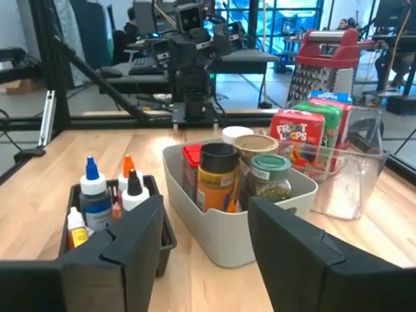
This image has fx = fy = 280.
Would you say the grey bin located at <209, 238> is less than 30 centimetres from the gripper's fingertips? yep
